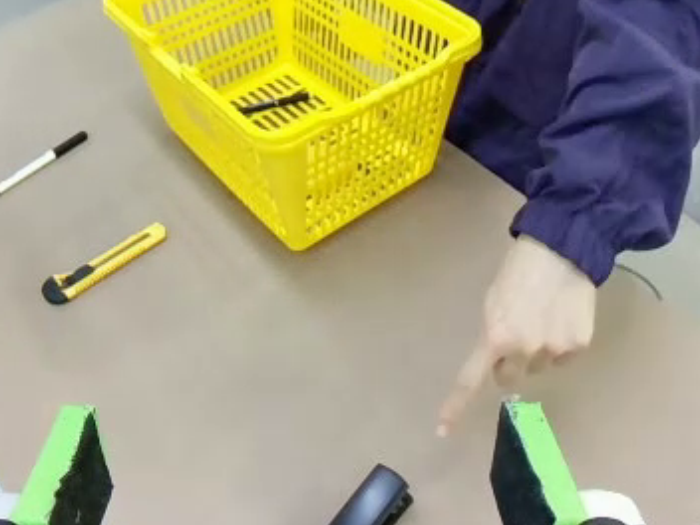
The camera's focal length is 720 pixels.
> please estimate depth for the slim black pen @ (281, 102)
I need it in mm. Roughly is fine.
872 millimeters
> Need depth of the surface at (233, 148) from the camera. I need it in mm. Roughly is fine.
656 millimeters
> Is the surface at (181, 414) nearer the camera than the surface at (287, 265), or is it the reverse?
The surface at (181, 414)
